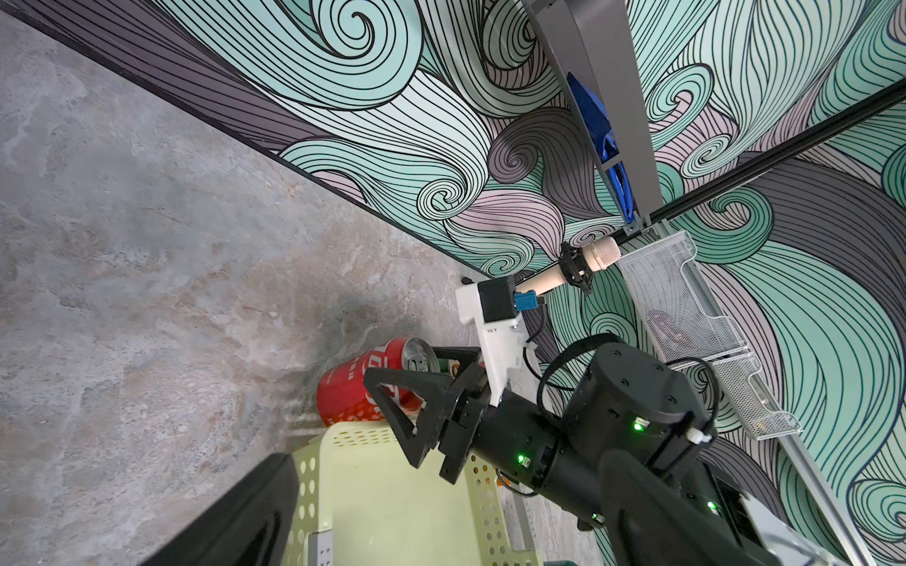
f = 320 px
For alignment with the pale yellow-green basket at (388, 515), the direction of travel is left.
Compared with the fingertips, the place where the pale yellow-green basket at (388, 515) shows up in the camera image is lower.
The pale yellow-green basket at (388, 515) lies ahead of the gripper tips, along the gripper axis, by 14 cm.
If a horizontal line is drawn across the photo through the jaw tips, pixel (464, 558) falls below it.
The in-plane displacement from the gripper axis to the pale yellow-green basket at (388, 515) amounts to 6 cm left and 27 cm down.
